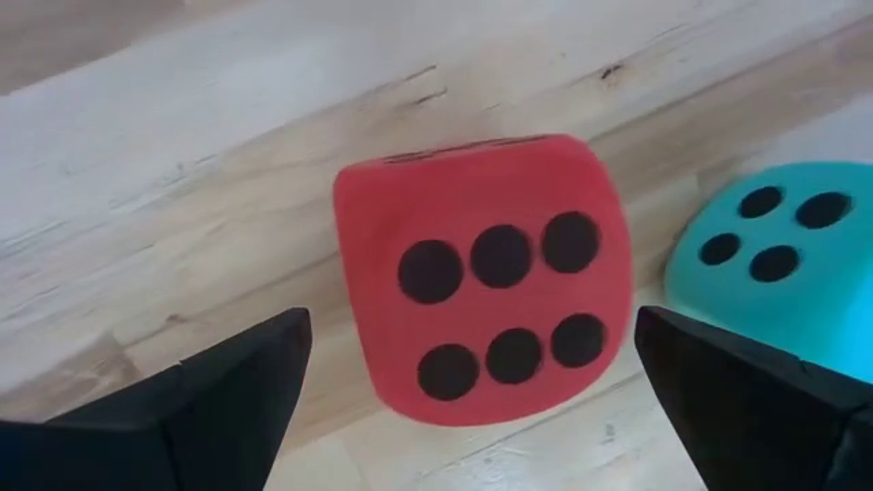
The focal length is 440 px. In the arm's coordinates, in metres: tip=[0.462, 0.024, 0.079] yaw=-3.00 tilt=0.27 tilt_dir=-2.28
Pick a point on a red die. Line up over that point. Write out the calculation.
Red die: at (480, 278)
Spot straight below the gripper: (473, 320)
Offset right in the picture ≈ 0.002 m
Offset up in the picture ≈ 0.011 m
Picture right, in the arm's axes = (cos(yaw), sin(yaw)) = (cos(-3.00), sin(-3.00)) = (-0.990, -0.141)
Picture up, in the arm's axes = (-sin(yaw), cos(yaw)) = (0.141, -0.990)
Move = offset right × picture right + offset up × picture up = 0.002 × (-0.990, -0.141) + 0.011 × (0.141, -0.990) = (0.000, -0.011) m
Target = tip + move = (0.462, 0.024) + (0.000, -0.011) = (0.462, 0.013) m
Distance to move = √(0.000² + (-0.011)²) = 0.011 m
Lined up already (within 0.02 m)? 0.011 < 0.02, so yes
